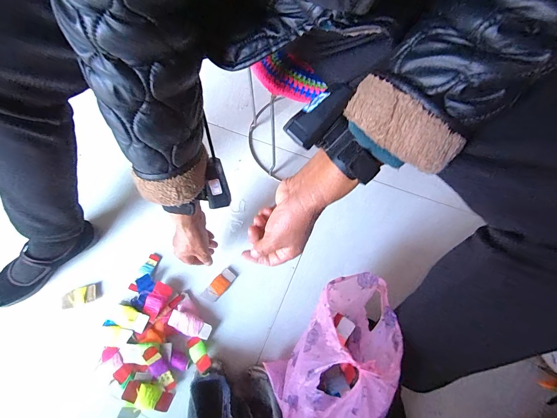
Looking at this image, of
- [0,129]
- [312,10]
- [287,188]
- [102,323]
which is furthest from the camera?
[102,323]

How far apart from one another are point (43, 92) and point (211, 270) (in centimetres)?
39.6

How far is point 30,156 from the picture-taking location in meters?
0.415

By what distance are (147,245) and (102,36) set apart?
482 millimetres

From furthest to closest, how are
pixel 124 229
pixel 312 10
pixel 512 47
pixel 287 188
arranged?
pixel 124 229 → pixel 287 188 → pixel 312 10 → pixel 512 47

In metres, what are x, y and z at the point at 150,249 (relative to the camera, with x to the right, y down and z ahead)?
(-0.275, 0.086, 0.605)

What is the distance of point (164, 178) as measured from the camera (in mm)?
330

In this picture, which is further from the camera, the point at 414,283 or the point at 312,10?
the point at 414,283

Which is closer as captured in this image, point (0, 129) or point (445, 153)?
point (445, 153)

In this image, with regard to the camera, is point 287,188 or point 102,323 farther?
point 102,323

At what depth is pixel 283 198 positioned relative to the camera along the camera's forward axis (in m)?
0.313

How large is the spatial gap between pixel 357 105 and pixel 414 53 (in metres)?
0.056

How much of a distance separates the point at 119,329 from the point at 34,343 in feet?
0.887

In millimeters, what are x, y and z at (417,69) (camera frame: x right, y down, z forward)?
(109, -109, 231)

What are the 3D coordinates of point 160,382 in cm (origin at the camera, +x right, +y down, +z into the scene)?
(-20.6, 30.0, 49.7)

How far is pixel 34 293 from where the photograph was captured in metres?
0.569

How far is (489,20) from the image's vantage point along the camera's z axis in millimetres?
198

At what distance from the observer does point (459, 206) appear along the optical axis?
0.599 meters

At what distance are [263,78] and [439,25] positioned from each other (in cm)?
27.6

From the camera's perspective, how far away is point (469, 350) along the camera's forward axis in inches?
12.61

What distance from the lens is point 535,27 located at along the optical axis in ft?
0.632

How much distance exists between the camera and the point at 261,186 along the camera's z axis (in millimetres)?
666

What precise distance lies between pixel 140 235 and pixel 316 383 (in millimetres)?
465
